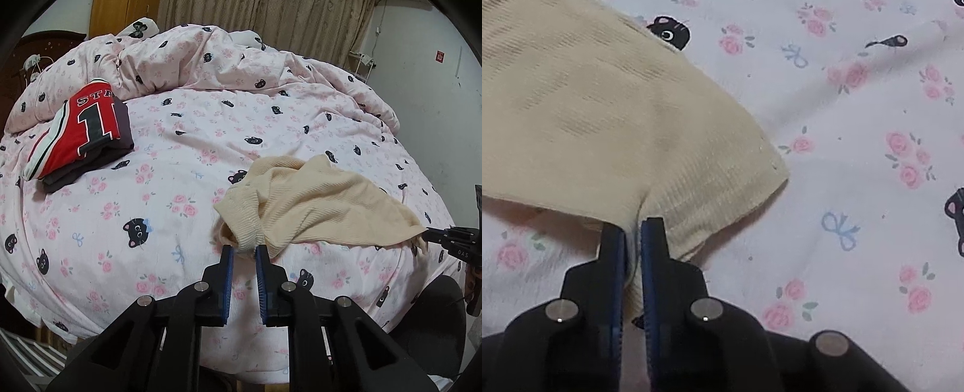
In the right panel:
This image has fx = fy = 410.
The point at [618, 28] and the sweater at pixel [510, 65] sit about 57 millimetres from each other.
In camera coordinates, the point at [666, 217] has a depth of 154 millimetres.
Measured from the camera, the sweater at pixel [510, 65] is 169 millimetres away.
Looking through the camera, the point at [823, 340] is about 81 millimetres away.
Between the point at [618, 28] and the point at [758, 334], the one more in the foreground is the point at [758, 334].
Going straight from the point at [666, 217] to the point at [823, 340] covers 87 millimetres.
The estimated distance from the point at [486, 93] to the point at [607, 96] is 62 millimetres.
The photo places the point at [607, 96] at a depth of 169 millimetres.
